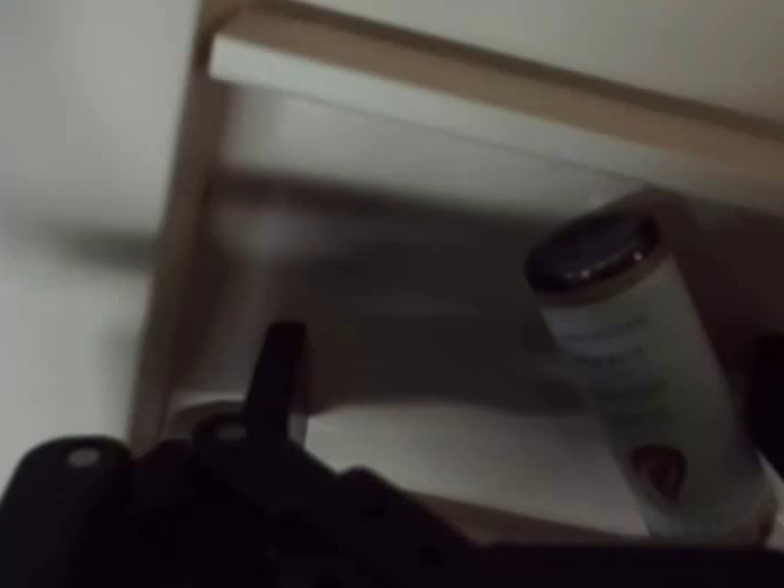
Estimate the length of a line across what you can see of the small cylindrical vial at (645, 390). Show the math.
Real size ≈ 2.2 cm
Opposite edges: (596, 415), (716, 357)
Size in the image = √((716 - 596)² + (415 - 357)²) = 133 px
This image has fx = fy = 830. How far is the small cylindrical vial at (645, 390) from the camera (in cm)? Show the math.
Depth = focal length · real size / size in the image = 830 · 2.2 / 133 = 13.7 cm
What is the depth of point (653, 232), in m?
0.14
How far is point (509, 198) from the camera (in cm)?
14.6
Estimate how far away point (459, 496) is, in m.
0.17
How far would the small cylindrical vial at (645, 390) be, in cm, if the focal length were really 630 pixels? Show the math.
Depth = focal length · real size / size in the image = 630 · 2.2 / 133 = 10.4 cm
